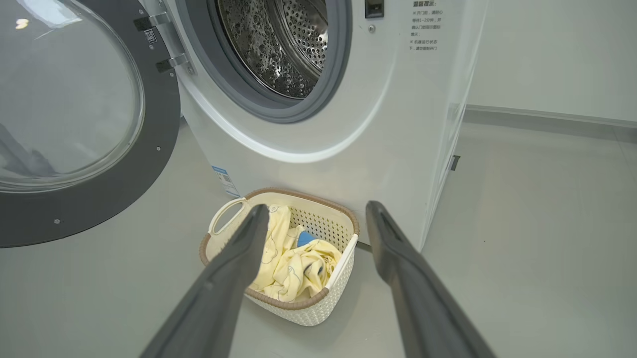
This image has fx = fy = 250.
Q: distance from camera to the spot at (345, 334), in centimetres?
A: Around 44.4 cm
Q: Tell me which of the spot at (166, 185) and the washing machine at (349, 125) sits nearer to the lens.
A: The washing machine at (349, 125)
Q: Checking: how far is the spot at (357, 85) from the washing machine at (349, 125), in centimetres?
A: Around 6.5 cm
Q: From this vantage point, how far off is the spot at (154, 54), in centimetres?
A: Around 44.8 cm
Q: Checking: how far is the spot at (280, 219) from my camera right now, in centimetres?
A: Around 53.6 cm
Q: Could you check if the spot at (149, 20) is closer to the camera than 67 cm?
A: Yep
